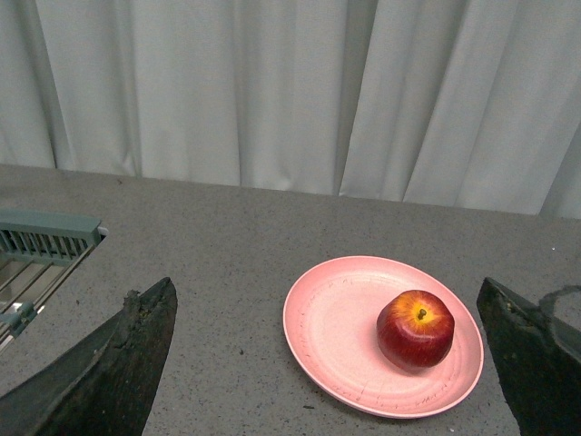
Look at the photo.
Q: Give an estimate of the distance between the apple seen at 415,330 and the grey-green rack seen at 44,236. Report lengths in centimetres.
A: 60.9
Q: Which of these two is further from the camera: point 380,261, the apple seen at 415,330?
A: point 380,261
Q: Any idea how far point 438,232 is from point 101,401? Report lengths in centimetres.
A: 64.4
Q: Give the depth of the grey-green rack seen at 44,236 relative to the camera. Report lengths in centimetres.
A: 61.7
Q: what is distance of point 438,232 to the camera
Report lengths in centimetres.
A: 63.8
